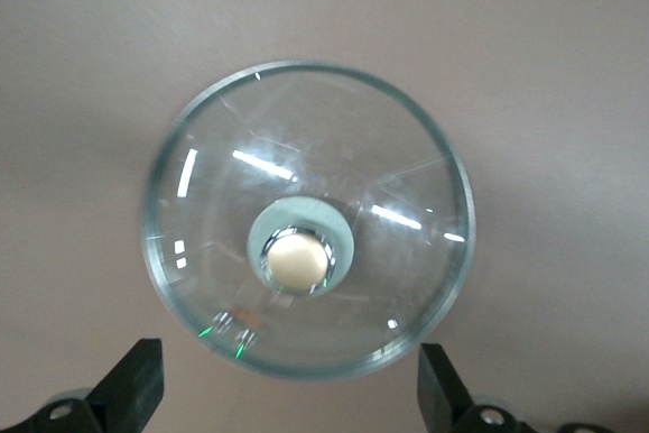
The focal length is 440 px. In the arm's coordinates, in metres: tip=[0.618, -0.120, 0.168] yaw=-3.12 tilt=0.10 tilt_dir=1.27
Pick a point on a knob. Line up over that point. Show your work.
Knob: pixel (298, 258)
Where the gripper would land: (307, 272)
Error right in the image: about -0.005 m
Error up in the image: about 0.009 m
Image right, in the arm's axes = (cos(yaw), sin(yaw)) = (cos(-3.12), sin(-3.12)) = (-1.000, -0.022)
Image up, in the arm's axes = (-sin(yaw), cos(yaw)) = (0.022, -1.000)
Move = error right * image right + error up * image up = -0.005 * (-1.000, -0.022) + 0.009 * (0.022, -1.000) = (0.005, -0.009) m
Target = tip + move = (0.618, -0.120) + (0.005, -0.009) = (0.623, -0.129) m
Length of the move = sqrt(0.005^2 + (-0.009)^2) = 0.010 m
Already lined up (within 0.02 m)? 0.010 < 0.02, so yes
